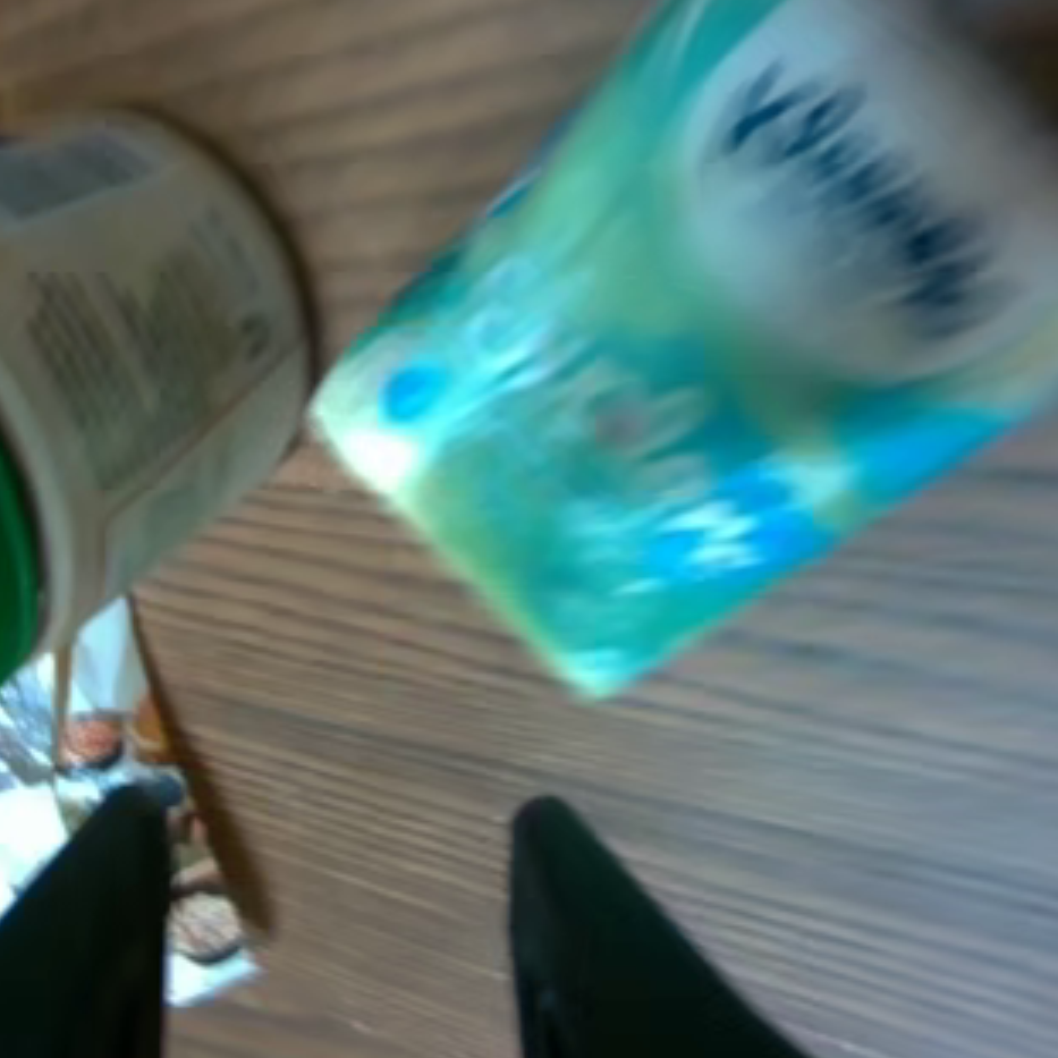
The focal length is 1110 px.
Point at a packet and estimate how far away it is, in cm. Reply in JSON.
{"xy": [790, 284], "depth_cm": 9.9}
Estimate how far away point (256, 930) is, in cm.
24.8
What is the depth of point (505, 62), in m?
0.14
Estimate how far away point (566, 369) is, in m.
0.11
